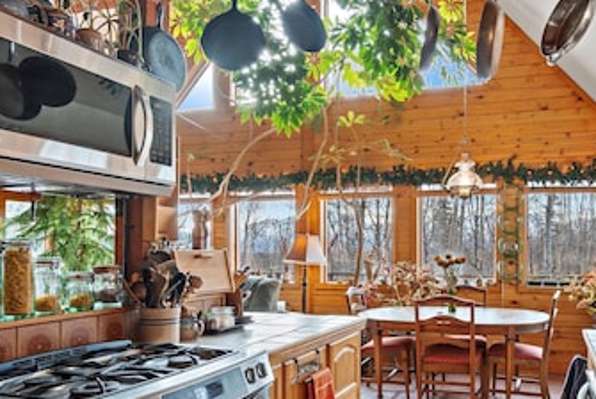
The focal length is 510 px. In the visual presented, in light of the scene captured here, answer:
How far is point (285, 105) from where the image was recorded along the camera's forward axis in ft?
12.0

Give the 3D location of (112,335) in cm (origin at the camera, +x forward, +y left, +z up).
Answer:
(210, 68, -53)

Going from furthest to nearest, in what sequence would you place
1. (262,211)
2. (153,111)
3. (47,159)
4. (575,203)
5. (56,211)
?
(262,211)
(575,203)
(56,211)
(153,111)
(47,159)

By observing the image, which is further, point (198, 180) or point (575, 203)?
point (198, 180)

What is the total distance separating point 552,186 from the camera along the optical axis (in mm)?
4990

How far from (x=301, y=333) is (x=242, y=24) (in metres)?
1.36

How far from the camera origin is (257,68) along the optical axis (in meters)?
3.58

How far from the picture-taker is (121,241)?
2310 millimetres

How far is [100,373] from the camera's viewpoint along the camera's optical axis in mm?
1578

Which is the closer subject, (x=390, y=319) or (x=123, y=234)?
(x=123, y=234)

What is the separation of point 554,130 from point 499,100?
2.20 ft

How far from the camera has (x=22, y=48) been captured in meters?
1.59

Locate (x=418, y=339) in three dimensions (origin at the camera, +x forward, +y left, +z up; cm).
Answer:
(358, -89, -102)

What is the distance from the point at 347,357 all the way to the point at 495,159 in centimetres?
343

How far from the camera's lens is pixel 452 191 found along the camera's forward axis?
15.6ft

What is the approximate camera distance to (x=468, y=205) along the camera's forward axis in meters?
5.40

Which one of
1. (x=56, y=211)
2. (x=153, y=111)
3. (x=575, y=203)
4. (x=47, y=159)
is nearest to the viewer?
(x=47, y=159)

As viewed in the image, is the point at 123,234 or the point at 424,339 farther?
the point at 424,339

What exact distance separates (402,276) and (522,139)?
1.90m

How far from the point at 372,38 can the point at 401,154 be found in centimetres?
242

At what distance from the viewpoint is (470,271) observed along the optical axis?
17.4 feet

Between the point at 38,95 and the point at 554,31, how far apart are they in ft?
5.83

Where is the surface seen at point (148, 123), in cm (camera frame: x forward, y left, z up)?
(195, 49, 25)
